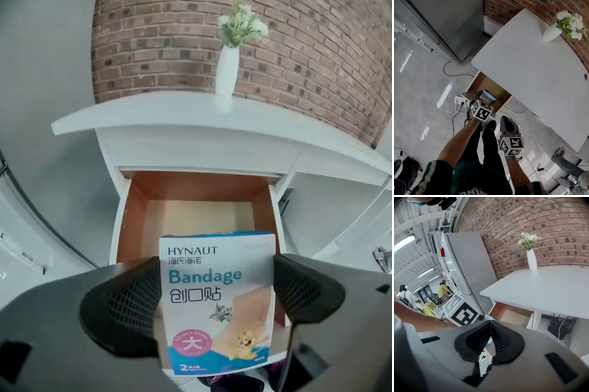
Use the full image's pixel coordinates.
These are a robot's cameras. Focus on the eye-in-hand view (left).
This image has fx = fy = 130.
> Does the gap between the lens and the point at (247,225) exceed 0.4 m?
No
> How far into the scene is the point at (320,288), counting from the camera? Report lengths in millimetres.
Around 32 mm
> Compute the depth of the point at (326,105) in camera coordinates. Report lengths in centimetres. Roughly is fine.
Around 48 cm
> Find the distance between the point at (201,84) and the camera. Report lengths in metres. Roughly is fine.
Around 0.52 m
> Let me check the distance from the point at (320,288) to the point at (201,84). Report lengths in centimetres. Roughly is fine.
Around 75 cm
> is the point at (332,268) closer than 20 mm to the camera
No
